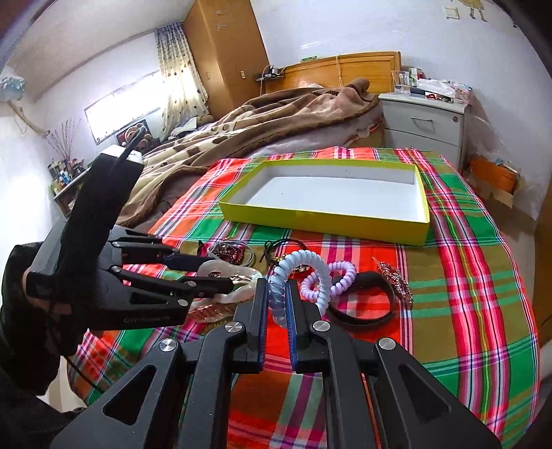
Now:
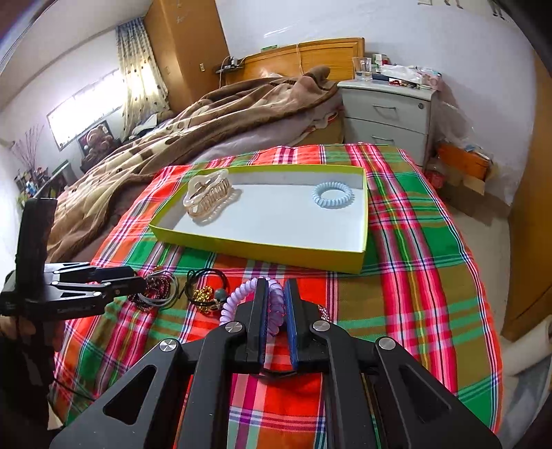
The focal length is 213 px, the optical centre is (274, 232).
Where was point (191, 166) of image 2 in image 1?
[250, 159]
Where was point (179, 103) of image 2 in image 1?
[219, 109]
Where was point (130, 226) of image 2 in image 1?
[189, 207]
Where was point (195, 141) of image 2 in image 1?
[246, 140]
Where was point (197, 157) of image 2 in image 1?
[251, 154]
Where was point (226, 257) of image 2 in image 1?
[302, 232]
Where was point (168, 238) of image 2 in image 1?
[238, 216]
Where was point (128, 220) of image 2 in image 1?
[186, 202]
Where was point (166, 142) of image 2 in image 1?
[214, 141]
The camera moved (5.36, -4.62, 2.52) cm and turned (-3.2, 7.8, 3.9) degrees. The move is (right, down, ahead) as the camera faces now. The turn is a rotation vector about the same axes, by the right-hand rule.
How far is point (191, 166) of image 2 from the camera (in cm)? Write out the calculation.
In image 1: (250, 159)
Lens distortion: too large to triangulate
Estimated depth ≈ 45.0 cm
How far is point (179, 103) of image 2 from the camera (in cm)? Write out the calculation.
In image 1: (219, 109)
Lens distortion: too large to triangulate
Estimated depth ≈ 183.7 cm
